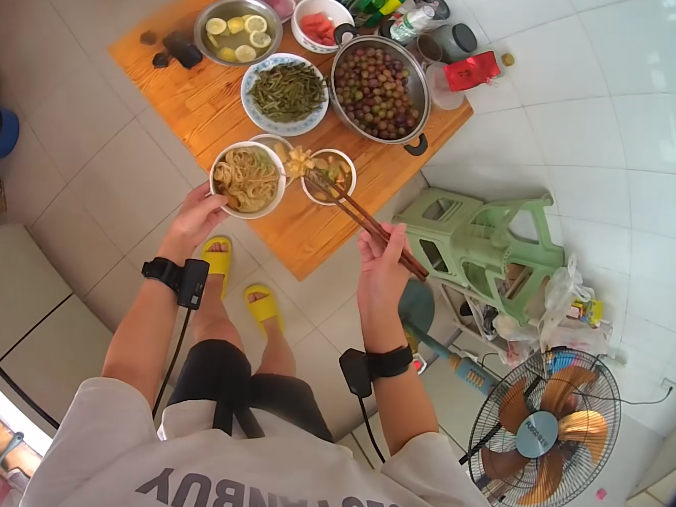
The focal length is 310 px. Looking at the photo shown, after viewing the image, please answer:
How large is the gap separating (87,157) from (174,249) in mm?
890

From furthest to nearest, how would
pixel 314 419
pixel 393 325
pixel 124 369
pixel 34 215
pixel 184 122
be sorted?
pixel 34 215, pixel 314 419, pixel 184 122, pixel 393 325, pixel 124 369

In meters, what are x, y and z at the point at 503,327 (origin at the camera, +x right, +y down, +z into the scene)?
(0.642, 0.288, 1.051)

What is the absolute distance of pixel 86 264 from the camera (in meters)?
0.922

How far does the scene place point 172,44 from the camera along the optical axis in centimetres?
52.2

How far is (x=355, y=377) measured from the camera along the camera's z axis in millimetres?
402

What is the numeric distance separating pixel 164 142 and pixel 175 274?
850 millimetres

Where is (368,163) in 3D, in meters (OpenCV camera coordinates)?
(0.082, -0.225, 0.766)

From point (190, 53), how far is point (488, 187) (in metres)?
1.070

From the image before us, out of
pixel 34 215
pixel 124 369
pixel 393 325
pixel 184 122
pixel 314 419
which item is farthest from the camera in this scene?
pixel 34 215

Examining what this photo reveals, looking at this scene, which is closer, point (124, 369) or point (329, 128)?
point (124, 369)

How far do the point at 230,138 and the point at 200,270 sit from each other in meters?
0.358

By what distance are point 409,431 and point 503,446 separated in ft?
2.081

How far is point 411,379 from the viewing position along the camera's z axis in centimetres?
40.7

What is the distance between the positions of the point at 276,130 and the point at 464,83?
50.5cm

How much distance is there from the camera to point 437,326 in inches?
65.52

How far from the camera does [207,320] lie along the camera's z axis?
784mm

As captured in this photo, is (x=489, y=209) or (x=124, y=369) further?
(x=489, y=209)

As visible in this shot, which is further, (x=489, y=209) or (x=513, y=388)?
(x=489, y=209)

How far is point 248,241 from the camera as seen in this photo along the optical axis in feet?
4.045

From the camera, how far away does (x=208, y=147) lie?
61.0cm

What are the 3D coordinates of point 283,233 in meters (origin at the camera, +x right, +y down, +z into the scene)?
(-0.130, -0.047, 0.740)

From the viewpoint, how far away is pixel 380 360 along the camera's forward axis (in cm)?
40.6
